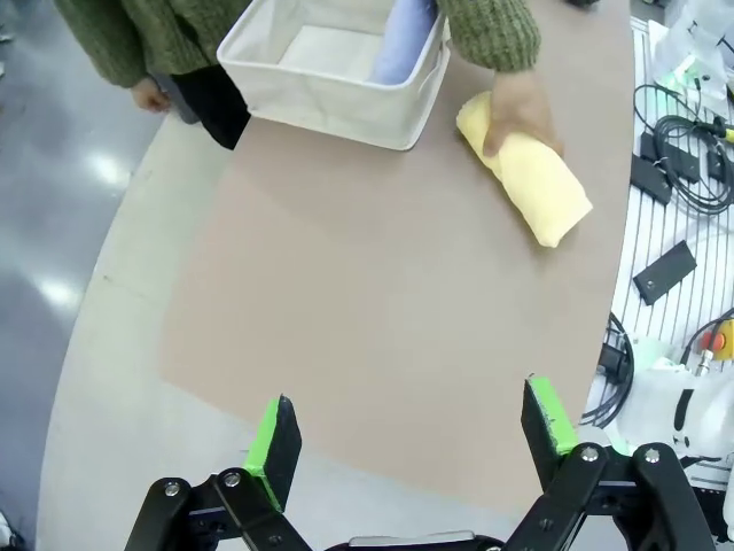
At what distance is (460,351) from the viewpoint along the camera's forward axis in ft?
1.675

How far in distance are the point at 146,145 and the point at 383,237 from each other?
5.472 feet

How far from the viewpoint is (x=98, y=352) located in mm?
1503

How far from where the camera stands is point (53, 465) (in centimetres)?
142.9

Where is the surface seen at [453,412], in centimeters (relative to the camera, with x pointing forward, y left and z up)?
(49.5, -11.2, -16.7)

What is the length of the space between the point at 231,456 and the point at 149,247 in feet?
2.948

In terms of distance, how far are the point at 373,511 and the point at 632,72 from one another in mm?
1423

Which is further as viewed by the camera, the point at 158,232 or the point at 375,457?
the point at 158,232

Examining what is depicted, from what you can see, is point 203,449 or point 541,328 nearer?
point 541,328

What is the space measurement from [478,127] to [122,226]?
1.646 m

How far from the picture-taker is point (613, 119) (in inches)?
21.73

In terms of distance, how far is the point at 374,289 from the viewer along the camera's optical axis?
54.0cm

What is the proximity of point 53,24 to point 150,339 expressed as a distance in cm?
304.7

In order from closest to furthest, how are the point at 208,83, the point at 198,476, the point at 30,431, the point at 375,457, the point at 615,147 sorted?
the point at 375,457
the point at 615,147
the point at 208,83
the point at 198,476
the point at 30,431

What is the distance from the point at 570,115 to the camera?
561 millimetres

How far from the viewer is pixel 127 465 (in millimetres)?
1388

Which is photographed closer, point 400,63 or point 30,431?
point 400,63

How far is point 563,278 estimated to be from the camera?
0.513 metres

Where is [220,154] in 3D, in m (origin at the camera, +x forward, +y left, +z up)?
(1.625, 0.604, 0.525)

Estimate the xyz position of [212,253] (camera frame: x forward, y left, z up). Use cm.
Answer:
(57.7, 22.1, 3.8)

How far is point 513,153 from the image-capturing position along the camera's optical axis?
0.487m

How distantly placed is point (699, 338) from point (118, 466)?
6.365 ft

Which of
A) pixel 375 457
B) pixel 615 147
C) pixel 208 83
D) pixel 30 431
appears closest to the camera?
pixel 375 457
